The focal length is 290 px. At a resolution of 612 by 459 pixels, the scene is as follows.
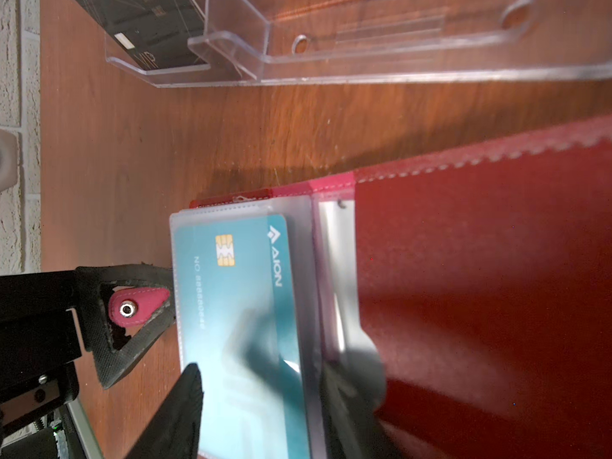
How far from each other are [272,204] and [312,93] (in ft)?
0.136

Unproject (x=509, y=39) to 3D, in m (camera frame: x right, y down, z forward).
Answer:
(0.045, -0.040, 0.071)

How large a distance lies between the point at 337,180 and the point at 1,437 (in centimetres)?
16.1

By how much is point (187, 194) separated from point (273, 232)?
8.6cm

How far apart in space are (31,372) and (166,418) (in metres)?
0.116

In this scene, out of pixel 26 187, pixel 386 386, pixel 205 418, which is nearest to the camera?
pixel 386 386

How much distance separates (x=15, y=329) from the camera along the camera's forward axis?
120mm

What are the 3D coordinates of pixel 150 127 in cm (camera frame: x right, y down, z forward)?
(-10.5, -6.4, 17.7)

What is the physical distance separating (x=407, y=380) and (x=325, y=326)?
2.5 centimetres

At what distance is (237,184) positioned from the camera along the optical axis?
12.9 centimetres

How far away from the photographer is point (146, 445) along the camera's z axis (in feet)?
0.195

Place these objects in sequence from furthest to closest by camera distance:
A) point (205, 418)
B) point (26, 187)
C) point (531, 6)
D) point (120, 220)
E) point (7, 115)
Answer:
point (26, 187), point (7, 115), point (120, 220), point (205, 418), point (531, 6)

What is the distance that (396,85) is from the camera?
87 mm

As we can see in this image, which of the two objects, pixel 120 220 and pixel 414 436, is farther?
pixel 120 220

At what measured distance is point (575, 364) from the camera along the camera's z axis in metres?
0.068

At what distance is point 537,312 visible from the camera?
2.78 inches

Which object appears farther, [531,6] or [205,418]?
[205,418]

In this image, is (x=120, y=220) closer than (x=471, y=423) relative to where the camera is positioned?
No

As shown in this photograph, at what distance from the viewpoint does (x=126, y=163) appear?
20.4 cm

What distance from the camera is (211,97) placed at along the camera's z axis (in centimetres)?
13.7

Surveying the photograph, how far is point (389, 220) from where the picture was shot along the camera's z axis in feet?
0.276

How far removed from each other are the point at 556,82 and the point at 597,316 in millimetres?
45

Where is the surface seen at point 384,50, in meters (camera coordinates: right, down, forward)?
(0.022, -0.049, 0.087)
